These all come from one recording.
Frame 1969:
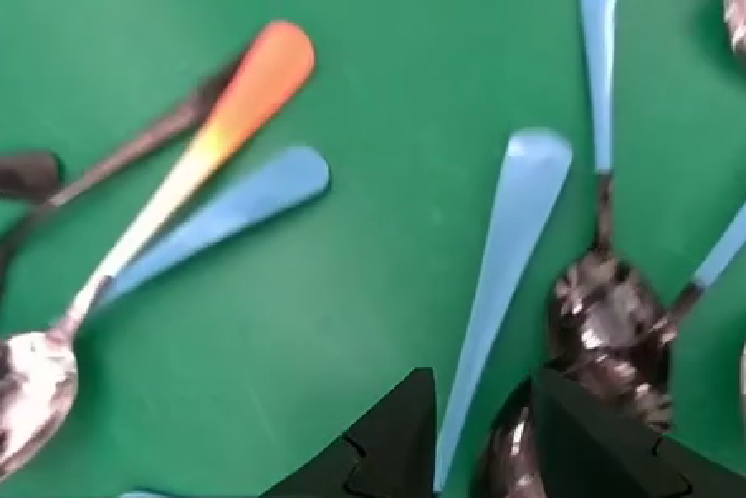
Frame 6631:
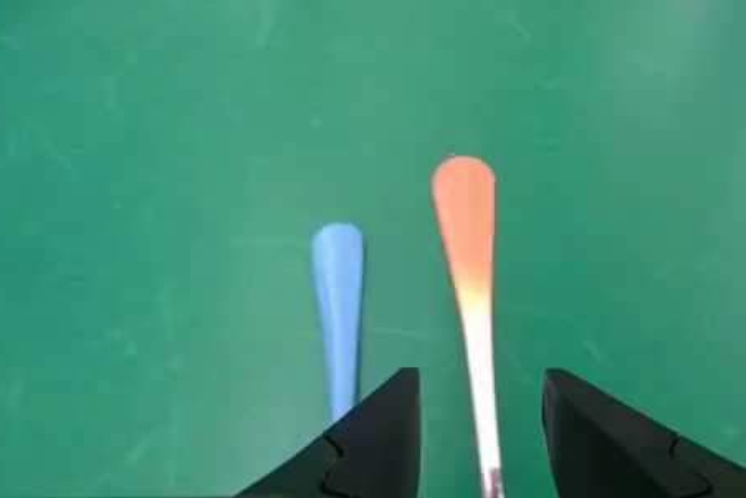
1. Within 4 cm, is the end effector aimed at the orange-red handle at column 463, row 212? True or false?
True
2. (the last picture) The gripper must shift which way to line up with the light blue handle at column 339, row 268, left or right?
Left
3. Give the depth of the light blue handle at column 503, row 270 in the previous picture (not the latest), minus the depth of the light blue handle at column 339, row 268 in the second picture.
-3.2 cm
